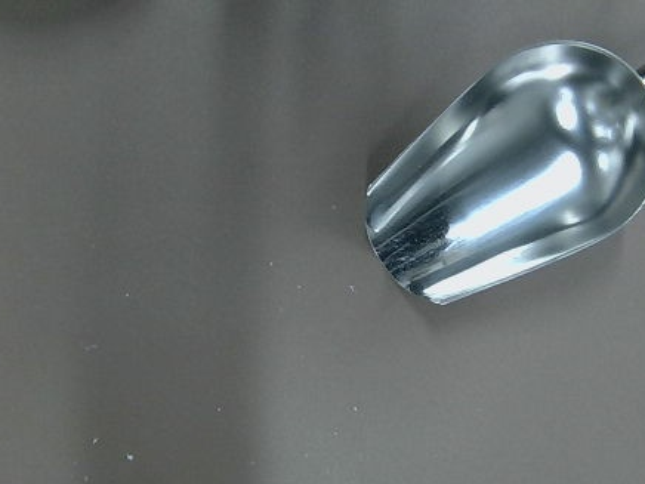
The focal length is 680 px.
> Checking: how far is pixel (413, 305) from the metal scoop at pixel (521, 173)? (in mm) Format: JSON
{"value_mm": 86}
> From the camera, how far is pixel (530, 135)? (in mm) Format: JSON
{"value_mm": 325}
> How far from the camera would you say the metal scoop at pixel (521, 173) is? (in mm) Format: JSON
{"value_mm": 327}
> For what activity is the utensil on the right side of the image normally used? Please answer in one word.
Scooping
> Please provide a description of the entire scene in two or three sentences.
A shiny metal scoop lies at the right side of the image, with its open end directed toward the lower left. The plain grey-brown surface around it is mostly empty, apart from small pale specks scattered across it. A dark, blurred shape is partly visible in the upper left corner.
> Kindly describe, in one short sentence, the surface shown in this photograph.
The surface is smooth, flat and greyish-brown, with a few small pale specks on it.
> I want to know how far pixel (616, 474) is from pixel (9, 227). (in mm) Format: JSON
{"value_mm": 336}
